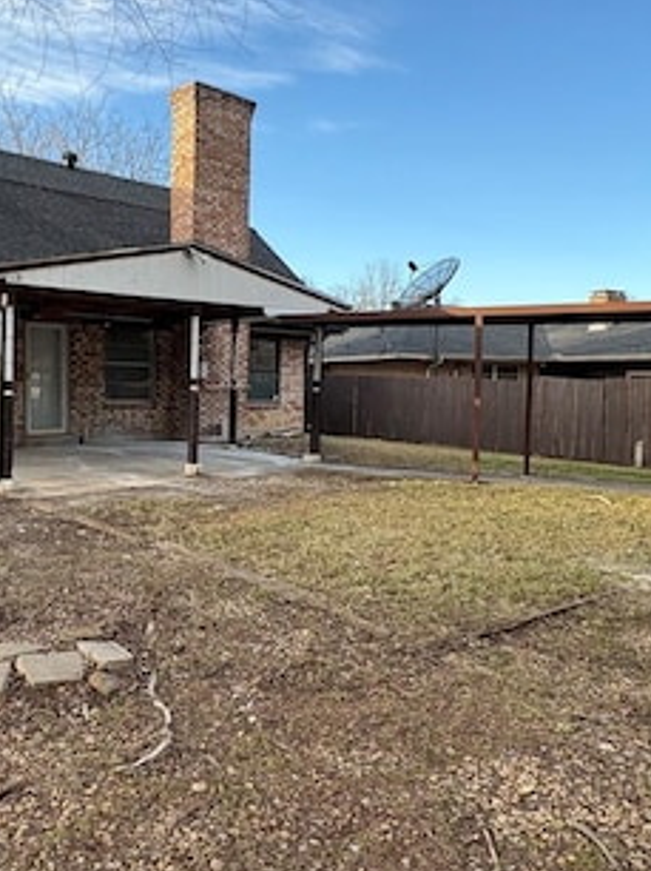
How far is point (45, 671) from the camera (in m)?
3.84
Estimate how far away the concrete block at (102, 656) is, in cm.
402.3
